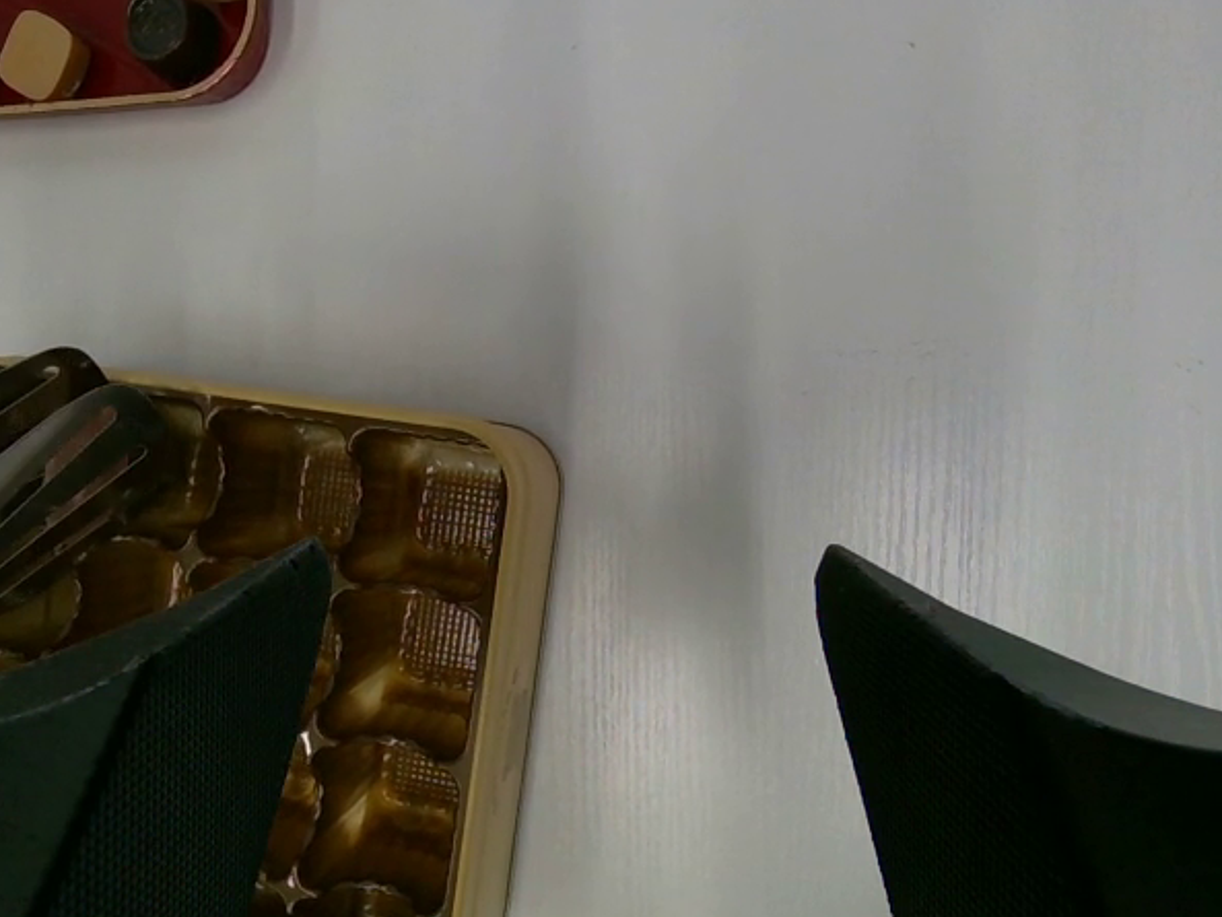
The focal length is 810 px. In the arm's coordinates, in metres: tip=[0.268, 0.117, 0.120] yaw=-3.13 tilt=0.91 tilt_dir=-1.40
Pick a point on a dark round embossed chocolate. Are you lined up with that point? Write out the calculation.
Dark round embossed chocolate: pixel (172, 27)
Spot straight below the gripper: (641, 534)
Gap right in the image ≈ -0.150 m
Gap up in the image ≈ 0.164 m
Image right, in the arm's axes = (cos(yaw), sin(yaw)) = (cos(-3.13), sin(-3.13)) = (-1.000, -0.012)
Image up, in the arm's axes = (-sin(yaw), cos(yaw)) = (0.012, -1.000)
Move = gap right × image right + gap up × image up = -0.150 × (-1.000, -0.012) + 0.164 × (0.012, -1.000) = (0.152, -0.162) m
Target = tip + move = (0.268, 0.117) + (0.152, -0.162) = (0.420, -0.045) m
Length of the move = √(0.152² + (-0.162)²) = 0.222 m
Lined up (within 0.02 m)? 0.222 ≥ 0.02, so no
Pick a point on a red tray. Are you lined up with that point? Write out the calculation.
Red tray: pixel (112, 87)
Spot straight below the gripper: (641, 534)
Gap right in the image ≈ -0.184 m
Gap up in the image ≈ 0.154 m
Image right, in the arm's axes = (cos(yaw), sin(yaw)) = (cos(-3.13), sin(-3.13)) = (-1.000, -0.012)
Image up, in the arm's axes = (-sin(yaw), cos(yaw)) = (0.012, -1.000)
Move = gap right × image right + gap up × image up = -0.184 × (-1.000, -0.012) + 0.154 × (0.012, -1.000) = (0.186, -0.152) m
Target = tip + move = (0.268, 0.117) + (0.186, -0.152) = (0.454, -0.035) m
Length of the move = √(0.186² + (-0.152)²) = 0.240 m
Lined up (within 0.02 m)? 0.240 ≥ 0.02, so no
